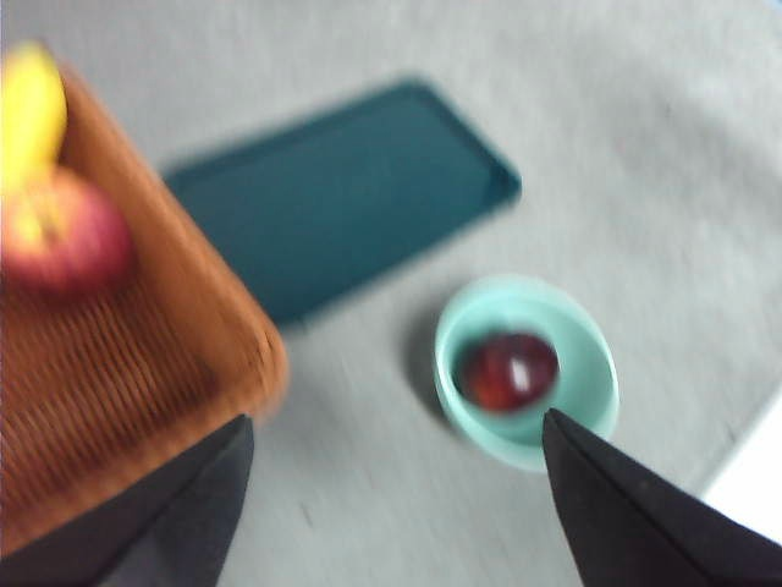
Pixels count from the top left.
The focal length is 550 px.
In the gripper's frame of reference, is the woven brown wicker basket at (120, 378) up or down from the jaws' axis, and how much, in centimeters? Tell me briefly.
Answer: You'd move 9.2 cm down.
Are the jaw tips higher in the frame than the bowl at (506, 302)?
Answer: No.
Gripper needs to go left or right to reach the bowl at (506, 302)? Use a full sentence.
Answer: Relative to the end effector, the bowl at (506, 302) falls on the right.
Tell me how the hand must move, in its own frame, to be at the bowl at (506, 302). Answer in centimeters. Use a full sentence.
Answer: It's 7.4 cm to the right, 7.1 cm down and 25.9 cm forward.
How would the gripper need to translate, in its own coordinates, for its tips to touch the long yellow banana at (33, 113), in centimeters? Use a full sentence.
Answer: In gripper coordinates, the offset from the fingertips to the long yellow banana at (33, 113) is 22.1 cm to the left, 5.6 cm up and 24.5 cm forward.
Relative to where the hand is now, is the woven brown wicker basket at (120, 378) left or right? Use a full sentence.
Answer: Measured against the claw, the woven brown wicker basket at (120, 378) lies left.
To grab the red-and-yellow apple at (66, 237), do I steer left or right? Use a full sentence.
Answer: Compared with the jaws, the red-and-yellow apple at (66, 237) is off to the left.
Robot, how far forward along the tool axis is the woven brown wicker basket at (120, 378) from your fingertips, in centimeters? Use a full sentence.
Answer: Ignoring sideways offset, the woven brown wicker basket at (120, 378) is ahead of the fingertips along the tool axis by 18.8 cm.
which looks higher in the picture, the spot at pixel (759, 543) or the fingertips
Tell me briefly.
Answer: In the picture, the fingertips appear higher than the spot at pixel (759, 543).
